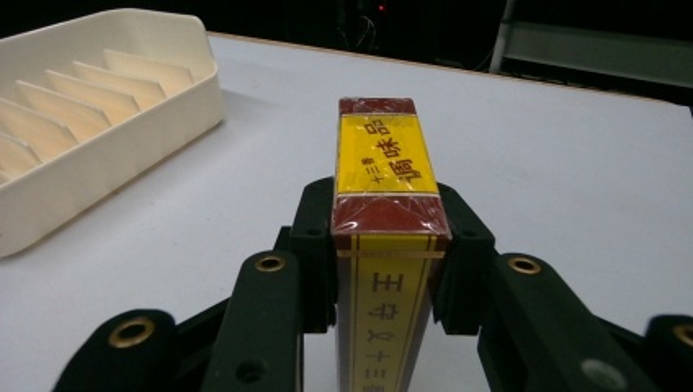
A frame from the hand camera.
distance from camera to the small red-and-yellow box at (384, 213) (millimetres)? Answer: 78 millimetres
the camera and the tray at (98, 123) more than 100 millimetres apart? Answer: Yes
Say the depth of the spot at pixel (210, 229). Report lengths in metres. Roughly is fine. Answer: 0.24 metres
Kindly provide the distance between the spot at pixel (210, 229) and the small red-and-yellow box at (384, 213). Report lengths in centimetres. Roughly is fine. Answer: 19 centimetres
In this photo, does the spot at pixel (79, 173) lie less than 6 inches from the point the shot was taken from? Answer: No
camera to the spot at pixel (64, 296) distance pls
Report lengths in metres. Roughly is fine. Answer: 0.21 metres
